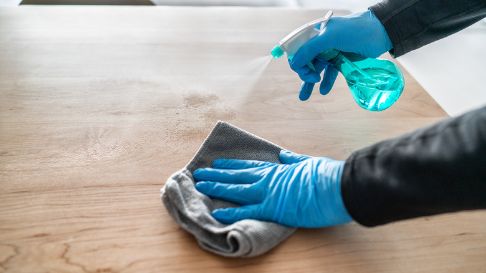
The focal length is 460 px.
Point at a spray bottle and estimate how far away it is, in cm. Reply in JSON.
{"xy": [352, 66], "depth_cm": 71.1}
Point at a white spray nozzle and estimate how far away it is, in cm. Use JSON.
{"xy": [300, 37], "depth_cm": 67.9}
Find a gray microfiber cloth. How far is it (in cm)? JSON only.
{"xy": [203, 204], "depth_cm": 58.9}
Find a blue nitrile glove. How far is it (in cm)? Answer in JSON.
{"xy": [278, 191], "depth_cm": 59.6}
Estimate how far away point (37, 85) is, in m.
0.783
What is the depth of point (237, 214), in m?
0.577
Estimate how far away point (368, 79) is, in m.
0.697
